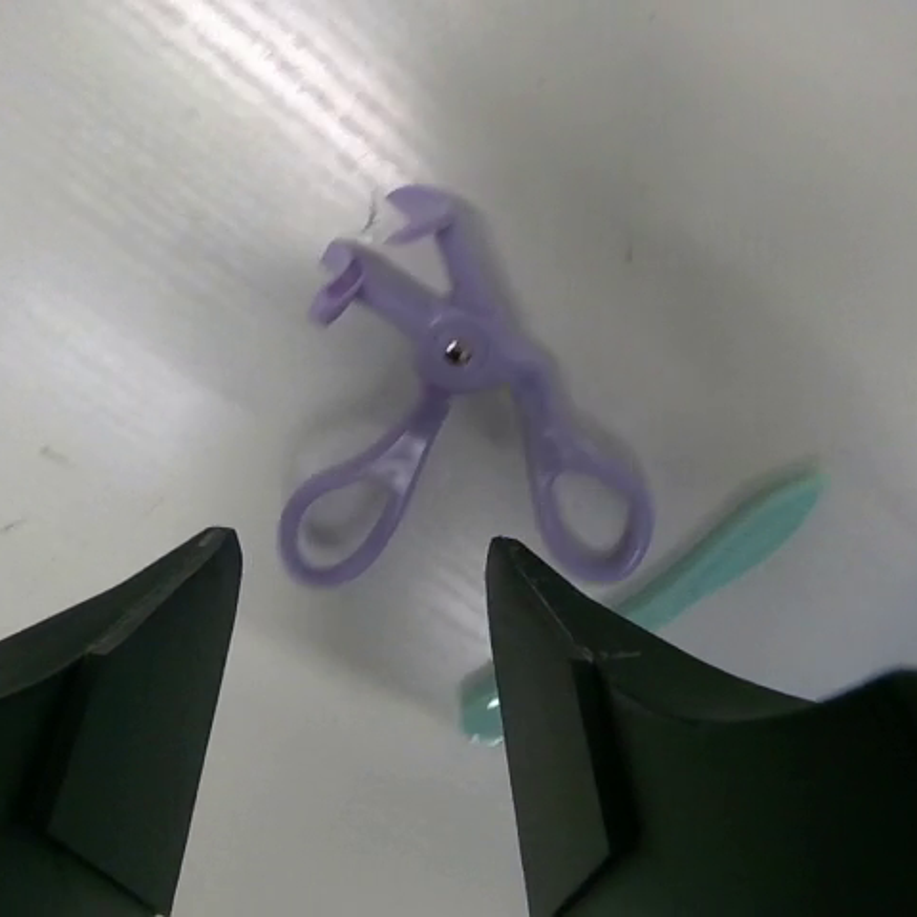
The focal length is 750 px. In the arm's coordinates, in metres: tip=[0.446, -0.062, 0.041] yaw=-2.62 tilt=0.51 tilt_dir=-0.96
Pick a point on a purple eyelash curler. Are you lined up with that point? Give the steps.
Purple eyelash curler: at (467, 344)
Where the gripper would land: (369, 490)
Offset right in the picture ≈ 0.022 m
Offset up in the picture ≈ 0.036 m
Picture right, in the arm's axes = (cos(yaw), sin(yaw)) = (cos(-2.62), sin(-2.62)) = (-0.867, -0.498)
Picture up, in the arm's axes = (-sin(yaw), cos(yaw)) = (0.498, -0.867)
Move = offset right × picture right + offset up × picture up = 0.022 × (-0.867, -0.498) + 0.036 × (0.498, -0.867) = (-0.001, -0.042) m
Target = tip + move = (0.446, -0.062) + (-0.001, -0.042) = (0.445, -0.104) m
Distance to move = √((-0.001)² + (-0.042)²) = 0.042 m
Lined up (within 0.02 m)? 0.042 ≥ 0.02, so no
